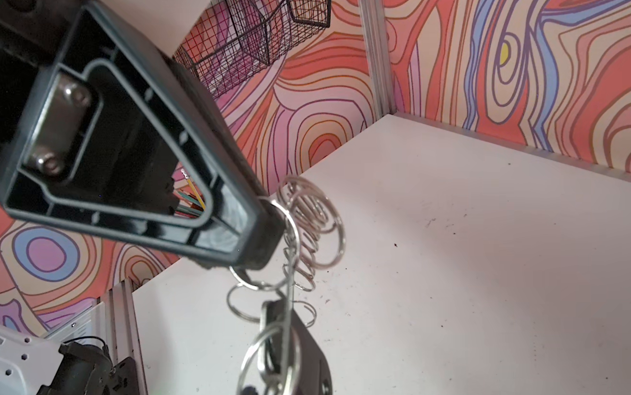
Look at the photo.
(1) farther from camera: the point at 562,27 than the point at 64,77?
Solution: yes
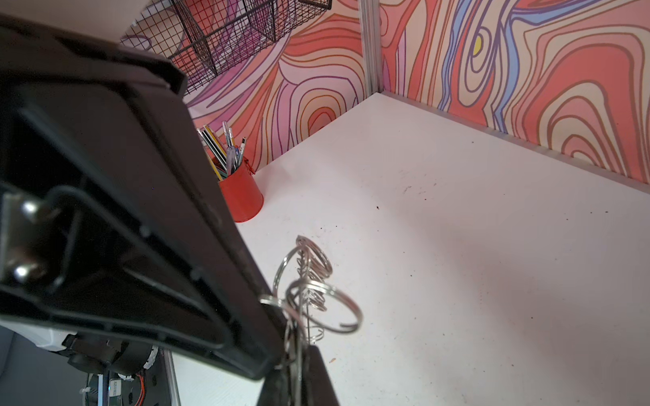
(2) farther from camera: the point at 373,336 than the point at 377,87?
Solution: no
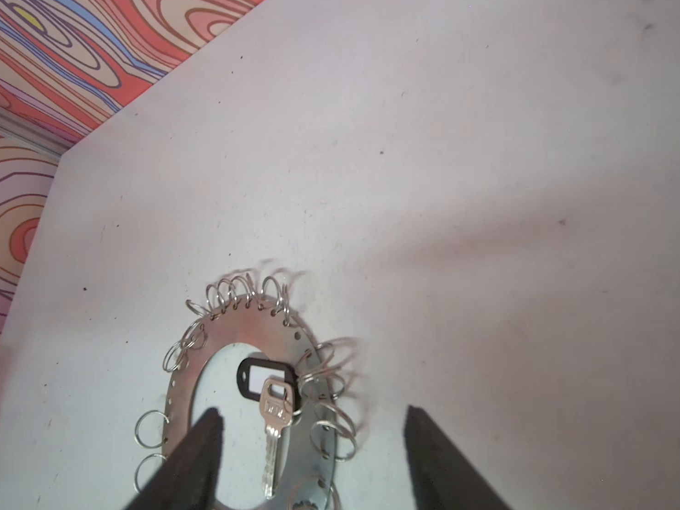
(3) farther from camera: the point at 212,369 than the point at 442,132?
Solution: yes
